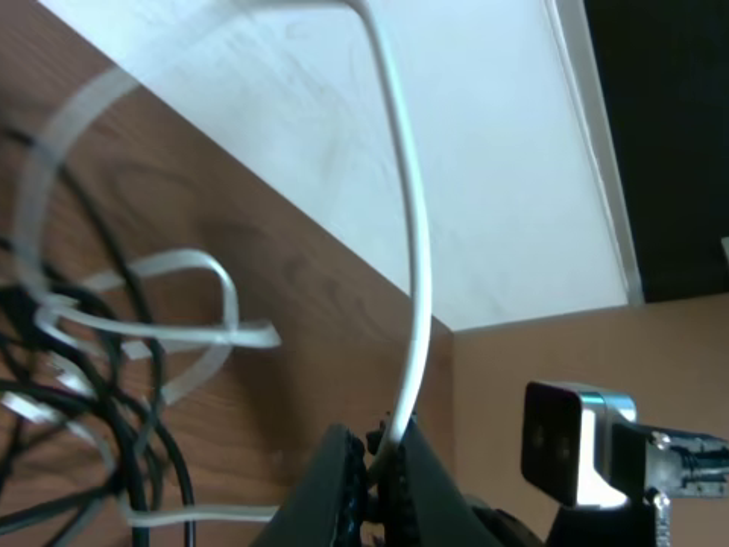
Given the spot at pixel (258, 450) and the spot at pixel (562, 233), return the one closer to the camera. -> The spot at pixel (258, 450)
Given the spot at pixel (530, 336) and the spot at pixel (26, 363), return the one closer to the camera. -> The spot at pixel (26, 363)
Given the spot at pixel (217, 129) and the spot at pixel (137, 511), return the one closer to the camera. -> The spot at pixel (137, 511)
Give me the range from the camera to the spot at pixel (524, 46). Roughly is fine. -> 414 mm
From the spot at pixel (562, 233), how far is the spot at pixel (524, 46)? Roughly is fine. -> 334 mm
